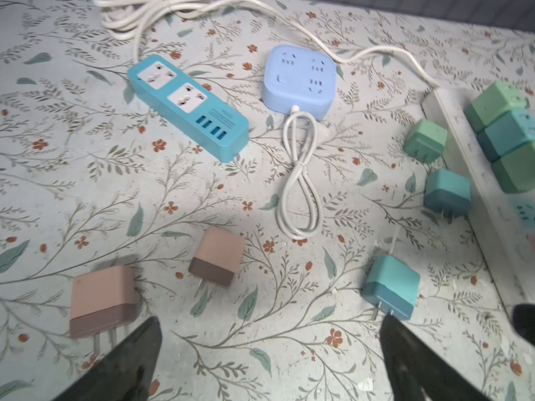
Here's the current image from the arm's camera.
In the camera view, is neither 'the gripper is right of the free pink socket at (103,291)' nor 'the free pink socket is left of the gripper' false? yes
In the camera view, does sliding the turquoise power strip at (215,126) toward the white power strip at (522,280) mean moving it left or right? right
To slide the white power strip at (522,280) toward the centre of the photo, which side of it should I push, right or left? right
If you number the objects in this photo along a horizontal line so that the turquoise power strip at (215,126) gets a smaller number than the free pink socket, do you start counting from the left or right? right
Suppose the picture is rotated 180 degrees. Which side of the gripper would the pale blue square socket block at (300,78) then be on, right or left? left
